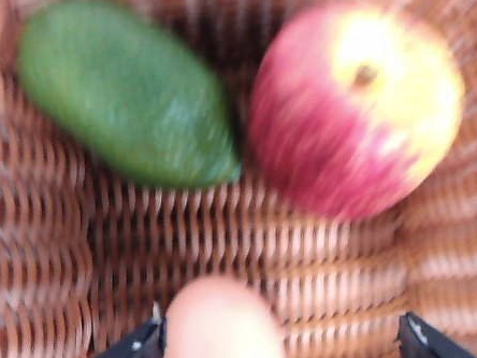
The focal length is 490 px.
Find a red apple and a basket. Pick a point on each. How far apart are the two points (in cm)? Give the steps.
Red apple: pixel (356, 105), depth ≈ 14.3 cm
Basket: pixel (55, 253), depth ≈ 17.6 cm
Gap in the image plane ≈ 11.3 cm
Depth gap = 17.6 - 14.3 = 3.3 cm
Total distance = √(gap in the image plane² + depth gap²) = √(11.3² + 3.3²) = 11.8 cm
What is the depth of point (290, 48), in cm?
15.0
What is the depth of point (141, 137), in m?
0.156
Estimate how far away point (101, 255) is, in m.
0.194
